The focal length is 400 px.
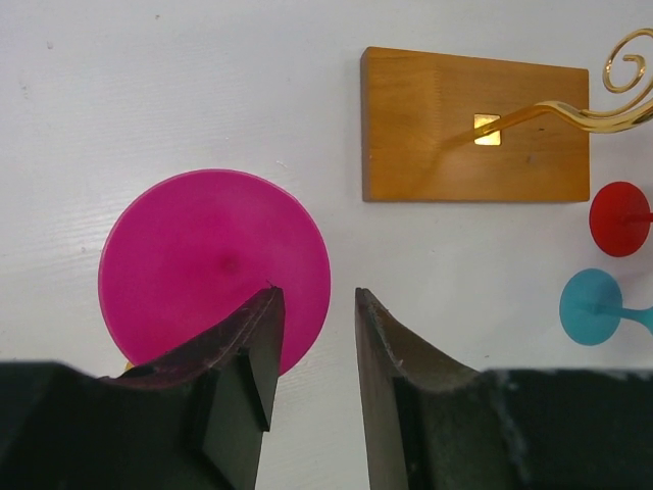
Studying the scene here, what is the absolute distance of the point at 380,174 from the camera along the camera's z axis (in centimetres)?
31.5

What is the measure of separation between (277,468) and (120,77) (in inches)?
12.76

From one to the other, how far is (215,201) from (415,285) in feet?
0.76

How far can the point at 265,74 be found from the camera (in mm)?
313

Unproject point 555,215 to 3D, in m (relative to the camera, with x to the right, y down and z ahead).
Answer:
(0.213, -0.031, 0.376)

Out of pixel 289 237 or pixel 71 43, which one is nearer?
pixel 289 237

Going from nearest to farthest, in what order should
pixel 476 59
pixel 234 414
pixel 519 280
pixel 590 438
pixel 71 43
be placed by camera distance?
pixel 590 438, pixel 234 414, pixel 71 43, pixel 476 59, pixel 519 280

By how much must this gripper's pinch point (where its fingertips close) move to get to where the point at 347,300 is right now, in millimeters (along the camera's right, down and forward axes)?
(18, 26, 182)

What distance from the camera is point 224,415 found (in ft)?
0.21

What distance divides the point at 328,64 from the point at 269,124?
6.9cm

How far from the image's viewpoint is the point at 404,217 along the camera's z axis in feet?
1.12

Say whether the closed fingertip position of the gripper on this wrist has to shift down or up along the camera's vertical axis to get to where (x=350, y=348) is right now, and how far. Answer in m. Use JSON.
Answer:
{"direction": "down", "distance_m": 0.067}

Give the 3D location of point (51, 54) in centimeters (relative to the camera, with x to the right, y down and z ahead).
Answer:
(-19.8, -13.7, 27.9)

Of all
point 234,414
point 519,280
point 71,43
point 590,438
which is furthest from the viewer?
point 519,280

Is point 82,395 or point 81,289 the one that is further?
point 81,289

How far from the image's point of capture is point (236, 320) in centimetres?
10.5

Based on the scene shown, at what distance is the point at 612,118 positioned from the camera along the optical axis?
21.7 cm

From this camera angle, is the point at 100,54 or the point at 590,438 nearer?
the point at 590,438

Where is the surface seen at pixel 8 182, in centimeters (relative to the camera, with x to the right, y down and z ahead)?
(-22.4, -4.6, 27.5)

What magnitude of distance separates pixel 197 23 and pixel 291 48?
73 millimetres

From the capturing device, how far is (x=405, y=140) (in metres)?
0.32

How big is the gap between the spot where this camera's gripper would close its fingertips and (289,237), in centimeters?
2.6

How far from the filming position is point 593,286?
385 millimetres

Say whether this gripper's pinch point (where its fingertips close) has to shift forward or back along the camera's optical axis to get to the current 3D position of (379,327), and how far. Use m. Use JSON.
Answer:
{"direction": "back", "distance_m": 0.050}

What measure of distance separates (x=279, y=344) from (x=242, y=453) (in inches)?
2.08

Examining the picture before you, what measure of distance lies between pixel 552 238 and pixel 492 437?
15.66 inches

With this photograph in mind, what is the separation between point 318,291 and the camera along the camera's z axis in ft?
0.53
